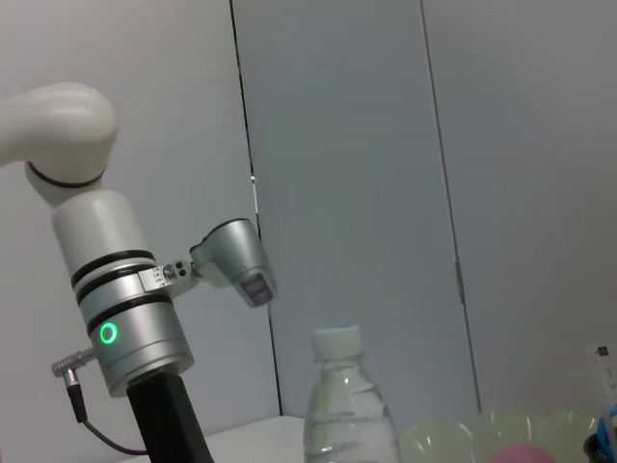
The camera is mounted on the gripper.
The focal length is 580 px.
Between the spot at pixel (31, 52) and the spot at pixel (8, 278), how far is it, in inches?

About 12.0 inches.

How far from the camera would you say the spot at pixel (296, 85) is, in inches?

Its depth is about 33.6 inches.

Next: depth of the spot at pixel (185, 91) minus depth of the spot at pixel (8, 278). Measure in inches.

6.5 inches more distance.

